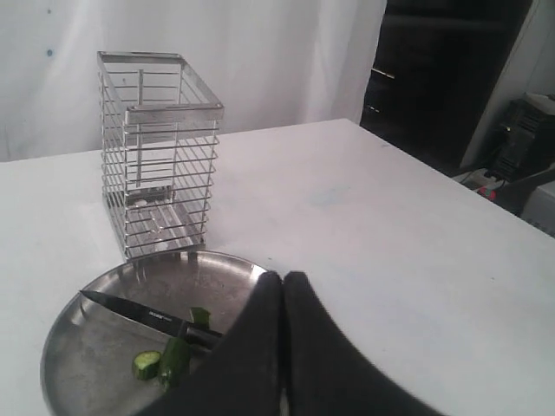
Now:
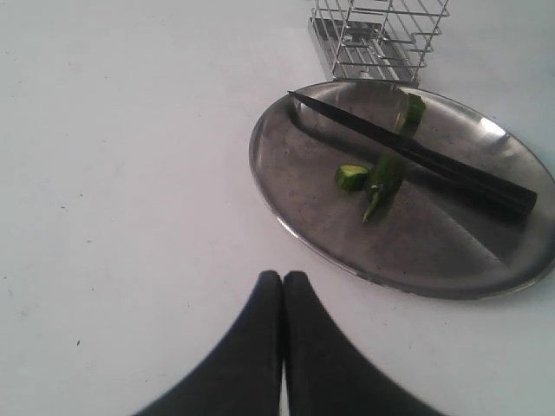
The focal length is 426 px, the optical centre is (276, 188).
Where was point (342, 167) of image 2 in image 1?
[137, 359]
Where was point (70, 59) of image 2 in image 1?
out of view
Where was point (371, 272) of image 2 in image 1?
out of view
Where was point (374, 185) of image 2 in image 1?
[164, 373]
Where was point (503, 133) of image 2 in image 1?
hidden
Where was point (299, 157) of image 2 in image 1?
[96, 356]
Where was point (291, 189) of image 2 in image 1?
[89, 397]
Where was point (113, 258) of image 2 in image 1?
out of view
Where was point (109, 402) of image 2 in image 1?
out of view
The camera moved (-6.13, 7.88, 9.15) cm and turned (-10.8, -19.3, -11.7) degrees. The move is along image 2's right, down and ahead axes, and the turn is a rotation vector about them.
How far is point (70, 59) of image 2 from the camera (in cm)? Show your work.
Match in image 1: out of view, so can't triangulate
Estimated depth ≈ 44.4 cm
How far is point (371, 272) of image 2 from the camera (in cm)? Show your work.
Match in image 1: out of view, so can't triangulate
Estimated depth ≈ 28.3 cm
